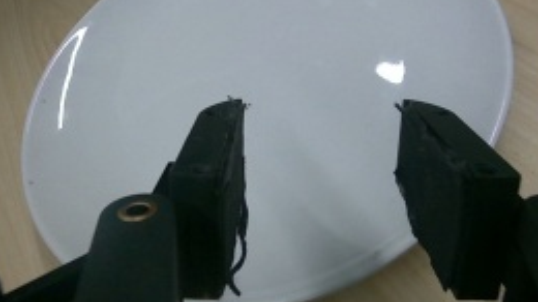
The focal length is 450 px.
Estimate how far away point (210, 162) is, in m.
0.076
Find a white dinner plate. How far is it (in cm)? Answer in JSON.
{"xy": [280, 44], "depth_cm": 21.3}
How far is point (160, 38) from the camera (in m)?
0.232
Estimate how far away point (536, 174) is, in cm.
15.3
